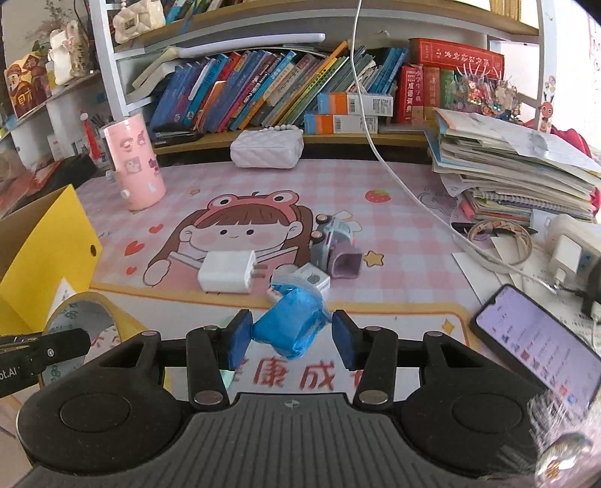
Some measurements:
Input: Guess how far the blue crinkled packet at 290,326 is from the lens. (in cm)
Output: approx. 13.0 centimeters
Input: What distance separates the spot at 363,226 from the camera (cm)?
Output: approx. 34.0 centimeters
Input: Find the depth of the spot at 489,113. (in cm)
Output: approx. 40.7 centimeters
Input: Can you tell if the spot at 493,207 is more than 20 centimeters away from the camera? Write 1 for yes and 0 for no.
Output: 1
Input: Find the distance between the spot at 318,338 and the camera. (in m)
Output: approx. 0.227 meters
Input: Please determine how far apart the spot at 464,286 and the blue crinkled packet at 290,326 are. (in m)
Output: approx. 0.213 meters
